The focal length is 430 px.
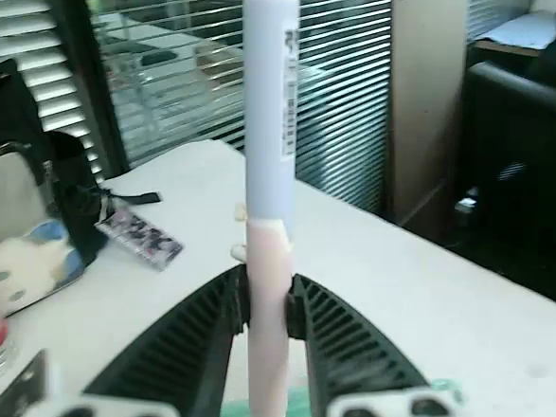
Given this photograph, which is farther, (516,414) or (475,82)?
(475,82)

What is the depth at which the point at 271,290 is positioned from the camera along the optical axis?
0.129 metres

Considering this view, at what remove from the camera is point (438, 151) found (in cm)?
172.9

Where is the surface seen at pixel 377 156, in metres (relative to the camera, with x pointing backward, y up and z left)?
(-1.413, 0.172, -0.331)

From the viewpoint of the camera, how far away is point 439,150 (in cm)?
174.4

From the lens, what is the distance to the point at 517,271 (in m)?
0.736

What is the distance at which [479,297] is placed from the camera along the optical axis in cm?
48.3

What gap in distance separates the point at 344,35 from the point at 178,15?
48.5 centimetres

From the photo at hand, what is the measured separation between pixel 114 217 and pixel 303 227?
0.252 metres

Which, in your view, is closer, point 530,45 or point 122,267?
point 122,267

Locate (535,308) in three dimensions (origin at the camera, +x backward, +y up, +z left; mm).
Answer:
(-466, -111, -286)

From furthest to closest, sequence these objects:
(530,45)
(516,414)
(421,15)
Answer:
(530,45), (421,15), (516,414)

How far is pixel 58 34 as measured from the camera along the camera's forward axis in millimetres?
611

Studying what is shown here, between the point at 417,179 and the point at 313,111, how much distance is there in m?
0.735

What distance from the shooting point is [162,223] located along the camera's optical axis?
618 millimetres

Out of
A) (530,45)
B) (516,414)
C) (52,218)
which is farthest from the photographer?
(530,45)

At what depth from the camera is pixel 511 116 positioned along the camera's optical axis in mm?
609

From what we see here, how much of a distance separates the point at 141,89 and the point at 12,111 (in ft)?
1.139

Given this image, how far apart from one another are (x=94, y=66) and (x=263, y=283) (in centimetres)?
62.8

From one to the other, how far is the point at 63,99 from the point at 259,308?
2.080 feet

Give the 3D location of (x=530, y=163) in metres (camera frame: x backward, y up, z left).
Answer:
(-0.638, 0.068, -0.382)

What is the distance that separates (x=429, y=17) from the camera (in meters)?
1.285
